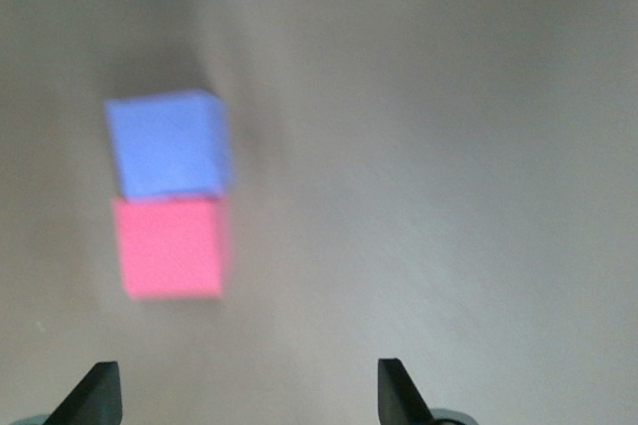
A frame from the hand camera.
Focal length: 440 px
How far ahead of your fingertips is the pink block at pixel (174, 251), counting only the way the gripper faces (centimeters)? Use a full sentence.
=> The pink block at pixel (174, 251) lies ahead of the gripper tips, along the gripper axis, by 10.7 centimeters.
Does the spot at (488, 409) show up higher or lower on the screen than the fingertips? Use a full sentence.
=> The spot at (488, 409) is lower in the camera image.
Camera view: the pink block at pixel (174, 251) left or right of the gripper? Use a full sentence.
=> The pink block at pixel (174, 251) lies to the gripper's left.
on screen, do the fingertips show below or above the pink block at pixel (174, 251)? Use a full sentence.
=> In the picture, the fingertips are below the pink block at pixel (174, 251).
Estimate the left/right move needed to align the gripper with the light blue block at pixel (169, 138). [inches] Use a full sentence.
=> In the left-right direction, the light blue block at pixel (169, 138) is displaced from the claw by 2.0 inches left.
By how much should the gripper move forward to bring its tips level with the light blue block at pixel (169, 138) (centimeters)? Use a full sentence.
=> The forward offset of the light blue block at pixel (169, 138) from the gripper's fingertips along the gripper's pointing direction is 10.2 centimeters.
